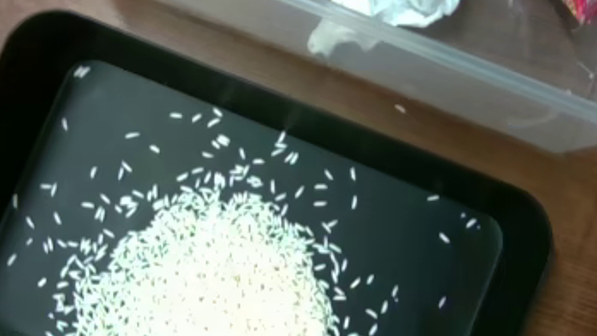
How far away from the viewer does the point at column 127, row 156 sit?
11.7 in
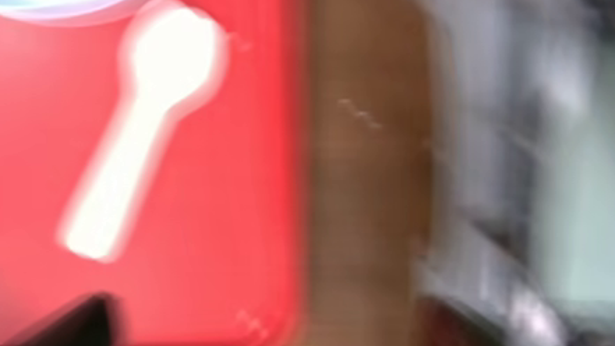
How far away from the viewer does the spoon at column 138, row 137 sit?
9.8 in
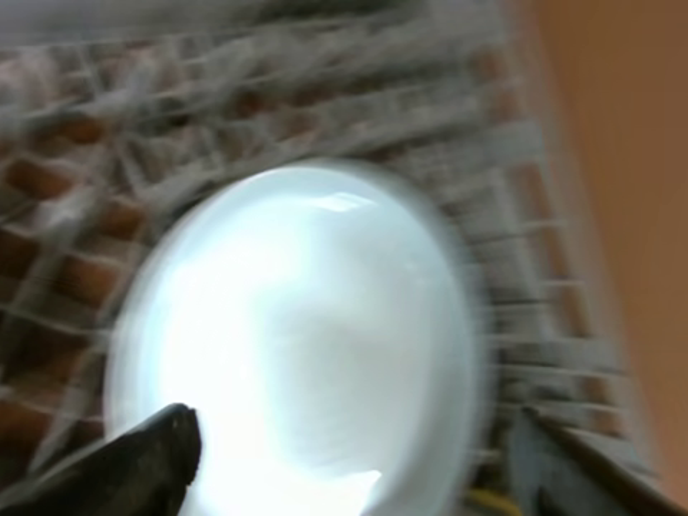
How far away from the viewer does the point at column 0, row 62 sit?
9.5 in
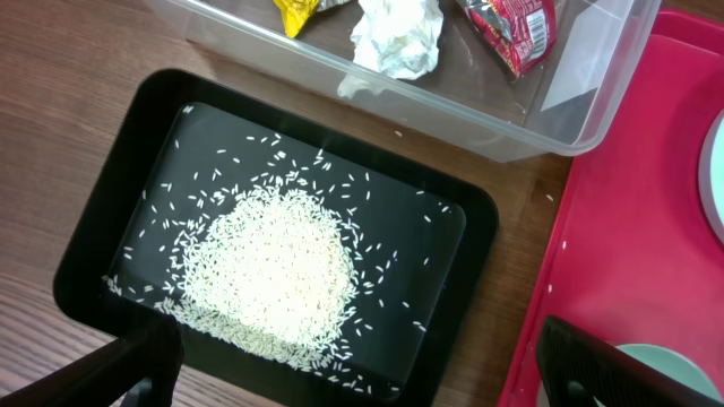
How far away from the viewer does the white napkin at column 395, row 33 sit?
10.4 in
